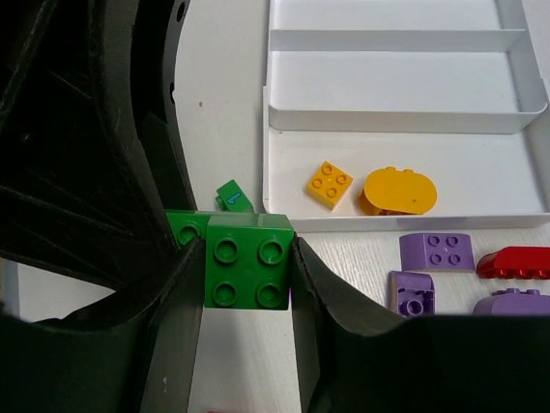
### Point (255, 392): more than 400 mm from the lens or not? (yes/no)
No

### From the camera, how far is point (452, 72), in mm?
409 mm

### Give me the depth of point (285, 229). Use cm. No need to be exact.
14 cm

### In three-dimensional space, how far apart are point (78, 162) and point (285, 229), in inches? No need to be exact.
3 in

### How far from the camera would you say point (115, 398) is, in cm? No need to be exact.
6 cm

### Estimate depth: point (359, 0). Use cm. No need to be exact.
45 cm

